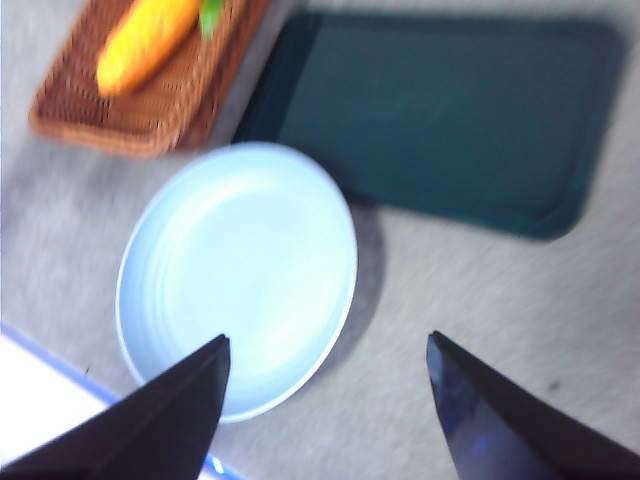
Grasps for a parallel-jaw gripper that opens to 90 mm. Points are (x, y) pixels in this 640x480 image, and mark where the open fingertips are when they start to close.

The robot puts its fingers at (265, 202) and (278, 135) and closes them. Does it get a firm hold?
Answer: Yes

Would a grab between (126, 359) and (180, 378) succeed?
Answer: No

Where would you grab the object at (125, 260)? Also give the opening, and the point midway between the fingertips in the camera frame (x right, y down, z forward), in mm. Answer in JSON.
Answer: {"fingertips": [[269, 191], [289, 147]], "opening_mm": 38, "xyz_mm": [-37, -53, 344]}

